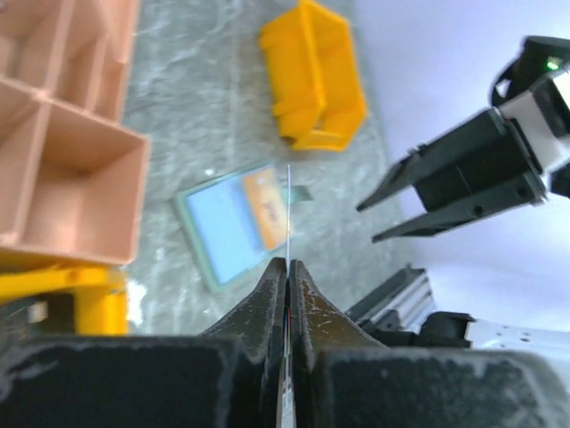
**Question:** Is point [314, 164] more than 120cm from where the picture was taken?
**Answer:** no

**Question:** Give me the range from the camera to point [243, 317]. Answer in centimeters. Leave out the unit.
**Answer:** 9.2

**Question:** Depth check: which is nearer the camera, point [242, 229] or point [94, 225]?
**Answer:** point [94, 225]

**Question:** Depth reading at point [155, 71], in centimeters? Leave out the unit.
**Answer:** 38.4

